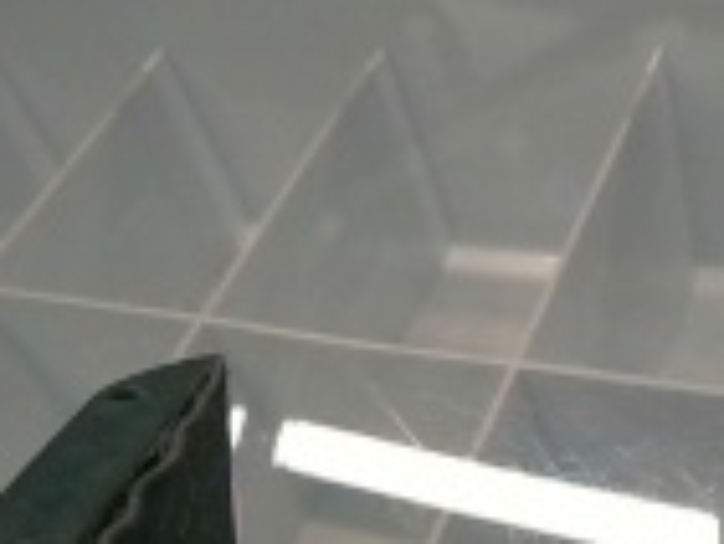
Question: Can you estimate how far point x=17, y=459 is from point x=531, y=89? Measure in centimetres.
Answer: 13.2 centimetres

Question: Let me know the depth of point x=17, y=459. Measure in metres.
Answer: 0.243 metres

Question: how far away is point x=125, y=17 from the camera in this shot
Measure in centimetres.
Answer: 27.4 centimetres

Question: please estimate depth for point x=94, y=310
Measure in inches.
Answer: 8.5 inches

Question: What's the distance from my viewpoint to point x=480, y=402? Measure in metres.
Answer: 0.176 metres

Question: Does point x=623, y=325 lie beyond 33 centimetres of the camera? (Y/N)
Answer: N

